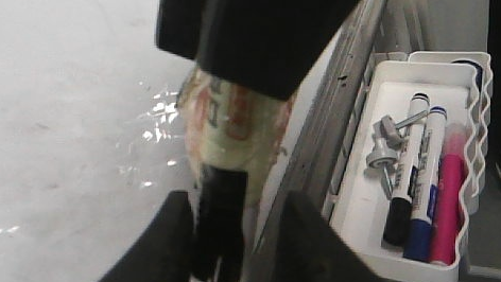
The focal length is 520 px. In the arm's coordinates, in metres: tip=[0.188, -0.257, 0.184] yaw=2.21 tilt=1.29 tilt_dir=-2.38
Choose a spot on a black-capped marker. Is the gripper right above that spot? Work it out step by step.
Black-capped marker: pixel (408, 180)
Where the gripper would land: (233, 229)
Offset right in the picture ~ 0.050 m
Offset up in the picture ~ 0.193 m
Picture right, in the arm's axes = (cos(yaw), sin(yaw)) = (cos(2.21), sin(2.21)) = (-0.597, 0.803)
Picture up, in the arm's axes = (-sin(yaw), cos(yaw)) = (-0.803, -0.597)
Move = offset right * picture right + offset up * picture up = 0.050 * (-0.597, 0.803) + 0.193 * (-0.803, -0.597) = (-0.185, -0.075) m
Target = tip + move = (0.188, -0.257) + (-0.185, -0.075) = (0.003, -0.332) m
Length of the move = sqrt((-0.185)**2 + (-0.075)**2) = 0.200 m
Lined up (within 0.02 m)? 0.200 >= 0.02, so no
